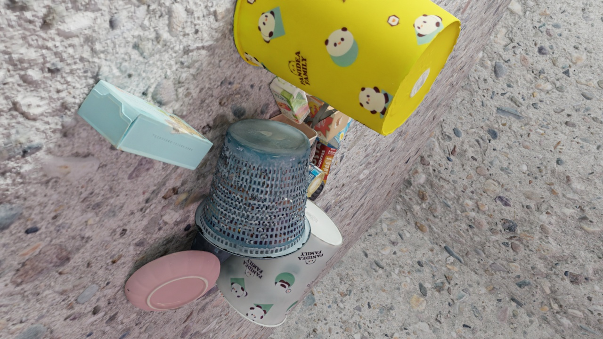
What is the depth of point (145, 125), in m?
0.533
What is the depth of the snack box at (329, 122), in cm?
96.5
